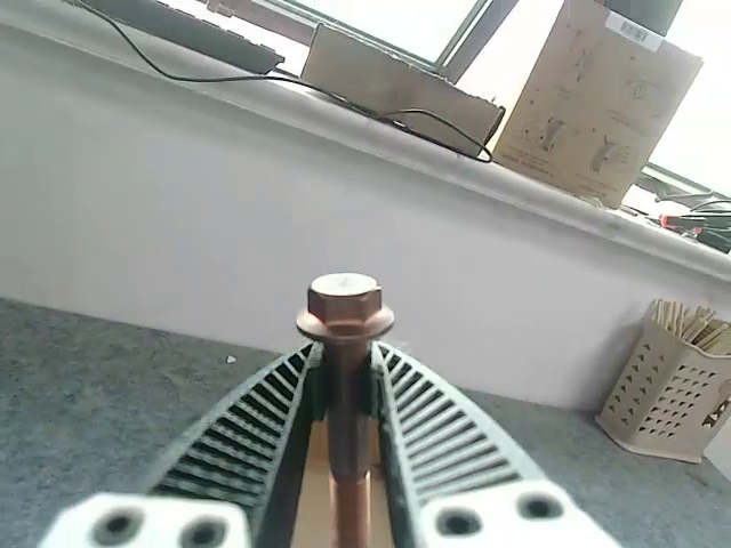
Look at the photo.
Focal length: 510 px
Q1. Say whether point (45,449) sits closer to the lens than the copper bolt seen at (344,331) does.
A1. no

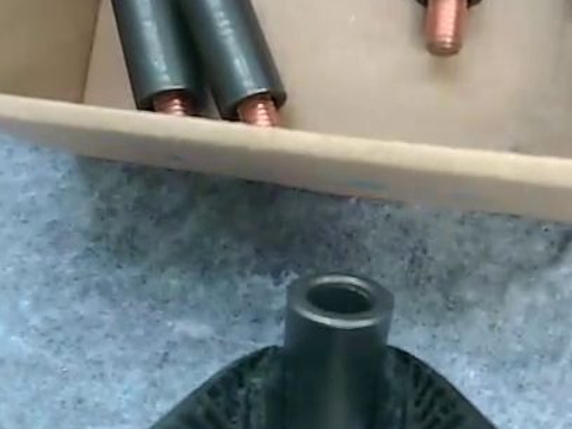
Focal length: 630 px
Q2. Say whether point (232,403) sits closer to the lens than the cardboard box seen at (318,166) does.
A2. yes

